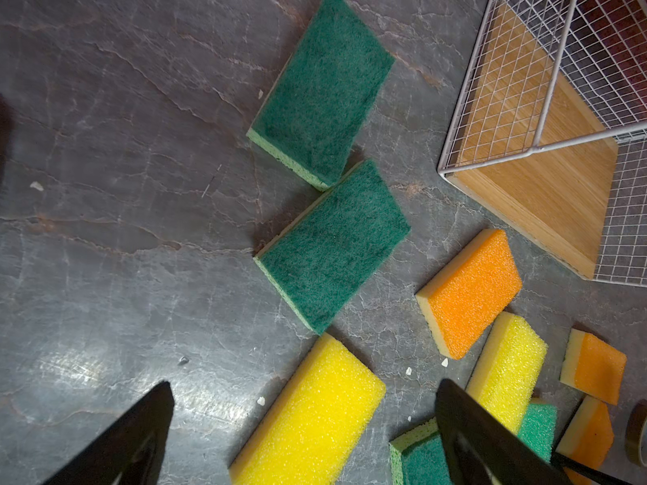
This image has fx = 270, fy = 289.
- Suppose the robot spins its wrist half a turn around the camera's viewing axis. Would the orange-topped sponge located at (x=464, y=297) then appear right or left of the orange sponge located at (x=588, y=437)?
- Right.
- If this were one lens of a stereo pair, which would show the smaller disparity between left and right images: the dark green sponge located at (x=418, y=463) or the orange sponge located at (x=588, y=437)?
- The orange sponge.
